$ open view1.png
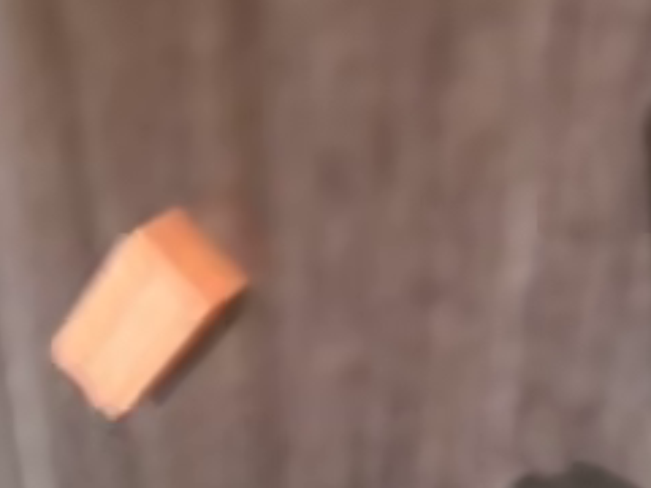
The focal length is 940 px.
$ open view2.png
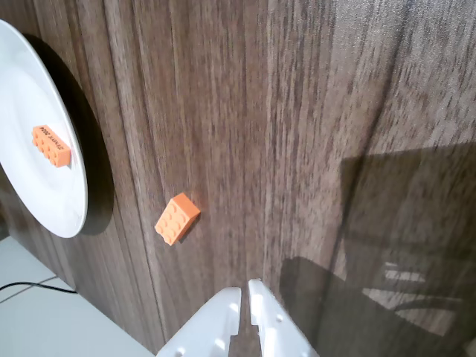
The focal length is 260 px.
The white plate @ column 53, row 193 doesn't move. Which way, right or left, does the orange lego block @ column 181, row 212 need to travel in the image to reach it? Left.
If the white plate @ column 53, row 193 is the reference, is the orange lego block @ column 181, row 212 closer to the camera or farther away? Closer.
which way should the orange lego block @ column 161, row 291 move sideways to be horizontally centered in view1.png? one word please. Right.
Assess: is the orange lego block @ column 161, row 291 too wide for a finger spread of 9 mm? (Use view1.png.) Yes.
